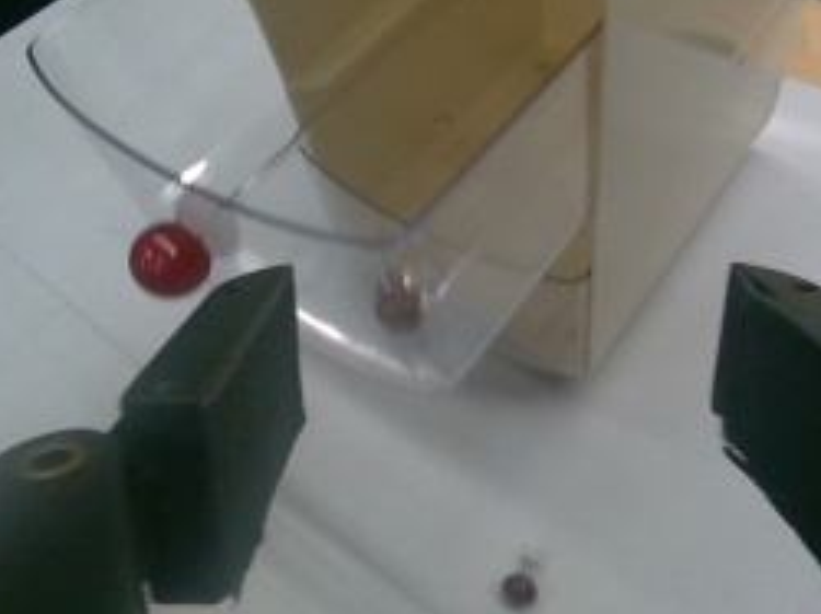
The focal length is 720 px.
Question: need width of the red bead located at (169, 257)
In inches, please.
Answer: ~0.6in

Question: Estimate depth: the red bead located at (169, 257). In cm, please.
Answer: ~15.4cm

